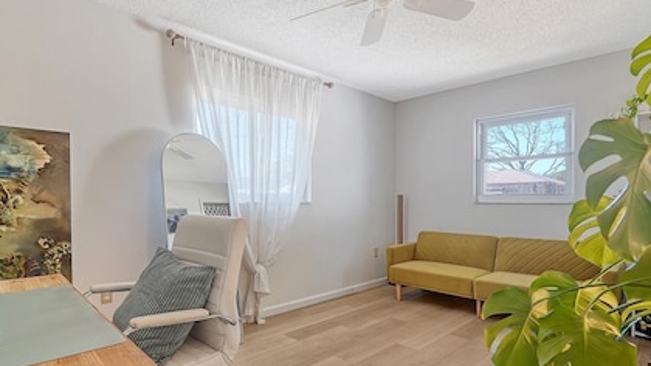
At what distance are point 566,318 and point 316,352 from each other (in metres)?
2.25

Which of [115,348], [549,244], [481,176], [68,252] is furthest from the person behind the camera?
[481,176]

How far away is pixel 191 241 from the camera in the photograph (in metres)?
1.75

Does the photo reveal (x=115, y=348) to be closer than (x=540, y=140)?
Yes

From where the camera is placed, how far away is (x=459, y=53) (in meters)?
3.51

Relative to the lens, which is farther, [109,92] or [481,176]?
[481,176]

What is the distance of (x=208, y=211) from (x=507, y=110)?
11.1 ft

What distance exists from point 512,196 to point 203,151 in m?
3.35

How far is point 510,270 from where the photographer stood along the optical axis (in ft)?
12.7

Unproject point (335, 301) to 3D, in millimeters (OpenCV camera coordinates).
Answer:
(88, 1318, 4011)

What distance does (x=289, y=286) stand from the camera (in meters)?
3.64

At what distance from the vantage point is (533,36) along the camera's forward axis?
320 cm

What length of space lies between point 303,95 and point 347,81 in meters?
0.75

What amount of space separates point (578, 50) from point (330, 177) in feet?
8.39

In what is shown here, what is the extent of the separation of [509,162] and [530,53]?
121 centimetres

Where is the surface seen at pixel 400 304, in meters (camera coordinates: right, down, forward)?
(0.78, 1.31, 3.95)

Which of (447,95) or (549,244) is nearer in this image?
(549,244)

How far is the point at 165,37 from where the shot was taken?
9.10 feet

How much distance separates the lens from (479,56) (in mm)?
3606

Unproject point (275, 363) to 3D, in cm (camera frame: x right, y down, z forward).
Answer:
(-36, 124, 244)

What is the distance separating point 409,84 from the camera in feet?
14.5

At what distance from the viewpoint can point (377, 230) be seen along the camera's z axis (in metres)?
4.85

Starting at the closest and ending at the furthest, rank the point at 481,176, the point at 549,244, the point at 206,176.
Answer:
1. the point at 206,176
2. the point at 549,244
3. the point at 481,176
